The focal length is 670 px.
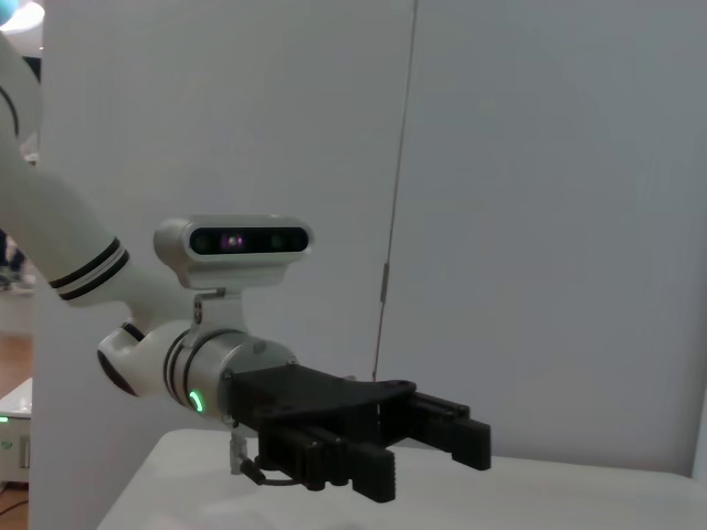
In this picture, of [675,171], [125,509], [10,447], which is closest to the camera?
[125,509]

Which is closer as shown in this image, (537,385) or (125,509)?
(125,509)

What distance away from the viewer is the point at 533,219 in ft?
2.424

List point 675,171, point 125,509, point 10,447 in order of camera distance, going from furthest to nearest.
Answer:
point 10,447
point 675,171
point 125,509

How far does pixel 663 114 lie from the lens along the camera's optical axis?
28.52 inches

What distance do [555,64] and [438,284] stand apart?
26.4cm

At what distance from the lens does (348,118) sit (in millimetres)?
715

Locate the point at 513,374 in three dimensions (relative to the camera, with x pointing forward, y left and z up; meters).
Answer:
(0.772, -0.175, -0.124)

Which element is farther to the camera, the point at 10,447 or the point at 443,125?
the point at 10,447

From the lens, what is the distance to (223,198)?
0.731 m

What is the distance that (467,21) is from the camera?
69.9 cm

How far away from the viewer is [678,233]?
749 mm

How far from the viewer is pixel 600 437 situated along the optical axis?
0.789 metres

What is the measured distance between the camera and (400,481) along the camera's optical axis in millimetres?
676

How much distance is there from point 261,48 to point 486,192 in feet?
0.933

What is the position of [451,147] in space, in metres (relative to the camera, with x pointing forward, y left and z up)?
(0.722, -0.097, 0.129)

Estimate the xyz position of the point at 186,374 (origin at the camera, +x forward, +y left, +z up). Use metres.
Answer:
(0.392, 0.102, -0.063)

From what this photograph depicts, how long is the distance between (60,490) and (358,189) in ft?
1.669

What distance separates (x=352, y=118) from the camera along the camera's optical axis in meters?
0.715

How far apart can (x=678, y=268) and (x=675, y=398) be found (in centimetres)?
15.3

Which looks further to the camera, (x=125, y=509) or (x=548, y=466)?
(x=548, y=466)

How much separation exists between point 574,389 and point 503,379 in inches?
3.32

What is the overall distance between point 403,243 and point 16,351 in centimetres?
331.1
